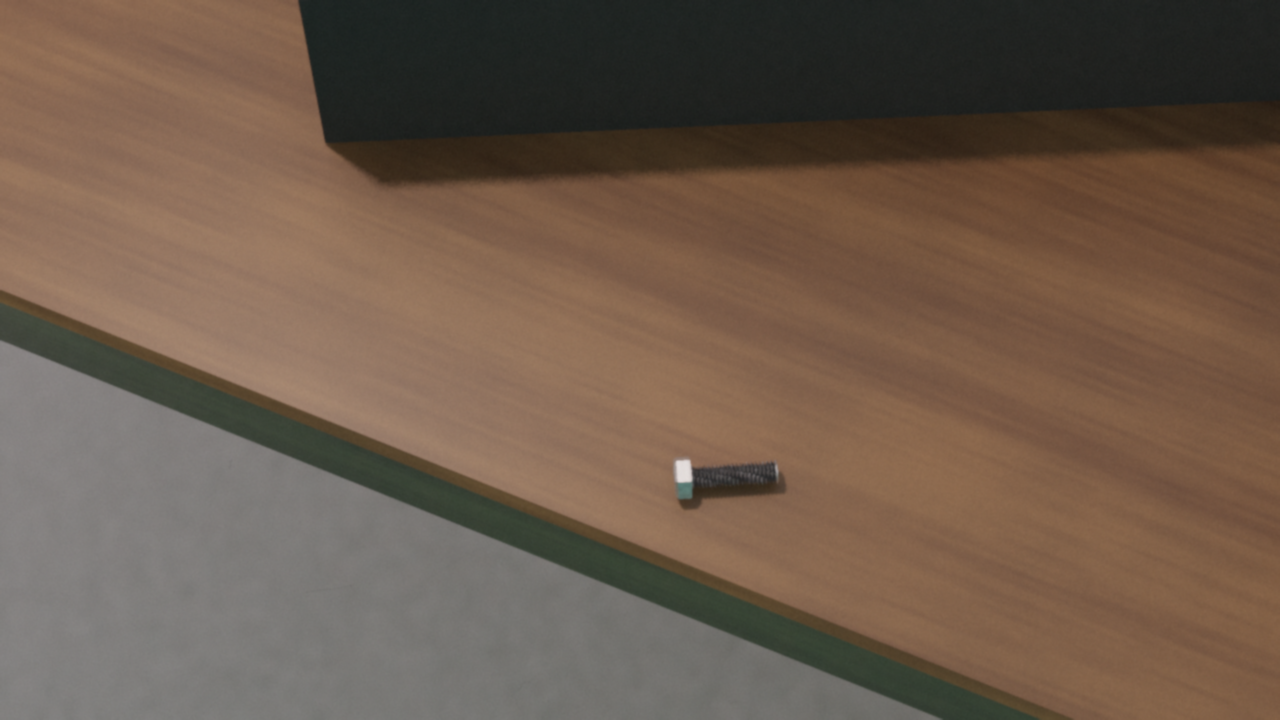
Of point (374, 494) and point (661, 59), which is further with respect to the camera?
point (374, 494)

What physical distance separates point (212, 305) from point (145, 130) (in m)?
0.043

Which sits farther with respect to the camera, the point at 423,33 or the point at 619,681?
the point at 619,681

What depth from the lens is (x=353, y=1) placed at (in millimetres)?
709

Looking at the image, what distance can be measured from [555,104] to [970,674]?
14.6cm

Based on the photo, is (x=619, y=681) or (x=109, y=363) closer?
(x=109, y=363)

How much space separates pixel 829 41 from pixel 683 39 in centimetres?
3.0

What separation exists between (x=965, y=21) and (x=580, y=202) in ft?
0.302

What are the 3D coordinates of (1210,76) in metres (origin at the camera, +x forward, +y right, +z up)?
(0.760, 0.119, 0.059)

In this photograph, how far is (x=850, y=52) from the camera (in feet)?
2.430

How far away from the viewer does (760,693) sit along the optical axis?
1.354m

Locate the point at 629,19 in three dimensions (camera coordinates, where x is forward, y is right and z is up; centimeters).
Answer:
(72.2, -0.2, 6.8)

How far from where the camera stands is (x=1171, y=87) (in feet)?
2.506

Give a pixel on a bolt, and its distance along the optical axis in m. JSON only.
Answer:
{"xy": [719, 475], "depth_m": 0.736}

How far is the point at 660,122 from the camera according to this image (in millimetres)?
767

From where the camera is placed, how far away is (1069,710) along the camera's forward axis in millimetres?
724

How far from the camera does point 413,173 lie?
0.767m

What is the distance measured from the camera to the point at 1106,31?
2.420 feet
